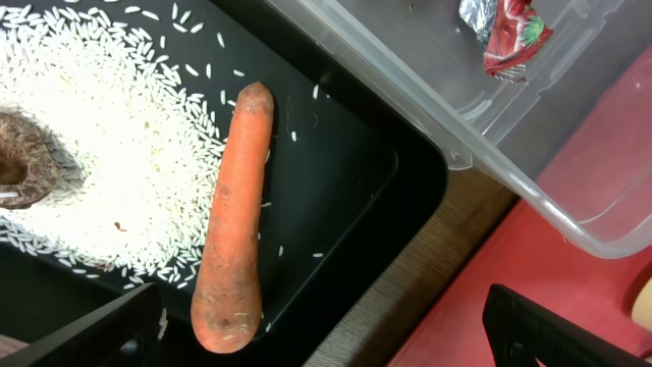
forward reach from the fingertips to the carrot: 5.3 centimeters
jaw tip to the red wrapper distance: 15.4 centimeters
depth to the black tray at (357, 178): 19.7 centimeters
